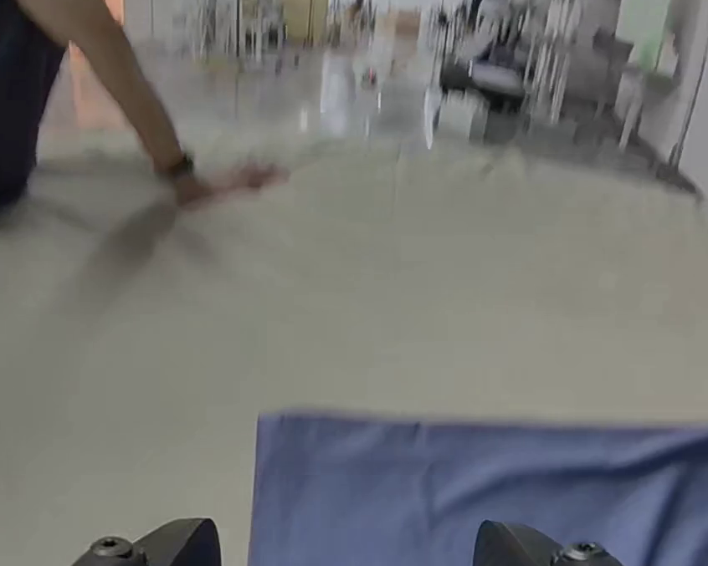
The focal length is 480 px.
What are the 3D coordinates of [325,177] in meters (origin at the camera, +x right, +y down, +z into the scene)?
(-0.041, -0.150, 0.668)

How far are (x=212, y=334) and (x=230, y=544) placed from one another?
175 millimetres

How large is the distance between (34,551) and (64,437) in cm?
8.2

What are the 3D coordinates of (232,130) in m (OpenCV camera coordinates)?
(-0.229, -0.291, 0.861)

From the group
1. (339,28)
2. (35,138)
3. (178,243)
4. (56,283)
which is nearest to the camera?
(56,283)

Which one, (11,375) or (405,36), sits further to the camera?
(405,36)

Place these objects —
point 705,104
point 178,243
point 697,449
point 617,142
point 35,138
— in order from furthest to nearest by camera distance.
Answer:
point 617,142, point 705,104, point 35,138, point 178,243, point 697,449

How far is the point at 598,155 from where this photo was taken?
3125 mm

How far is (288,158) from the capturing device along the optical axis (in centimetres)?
73.4

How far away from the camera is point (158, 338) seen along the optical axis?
1.131ft

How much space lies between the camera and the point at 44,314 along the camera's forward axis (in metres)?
0.356

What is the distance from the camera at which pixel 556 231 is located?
590mm

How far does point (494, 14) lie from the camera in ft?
11.105

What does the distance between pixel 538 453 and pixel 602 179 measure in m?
0.736

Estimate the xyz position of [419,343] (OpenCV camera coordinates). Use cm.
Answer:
(5.1, 4.7, 36.9)

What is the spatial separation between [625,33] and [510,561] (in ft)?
15.346

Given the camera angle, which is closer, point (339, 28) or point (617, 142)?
point (617, 142)

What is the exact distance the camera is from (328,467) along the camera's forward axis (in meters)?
0.255

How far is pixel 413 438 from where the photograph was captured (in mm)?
277

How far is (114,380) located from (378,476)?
193 millimetres

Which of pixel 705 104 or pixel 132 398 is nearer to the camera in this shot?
pixel 132 398

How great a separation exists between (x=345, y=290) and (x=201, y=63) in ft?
18.427

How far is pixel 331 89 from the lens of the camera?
408.0 centimetres
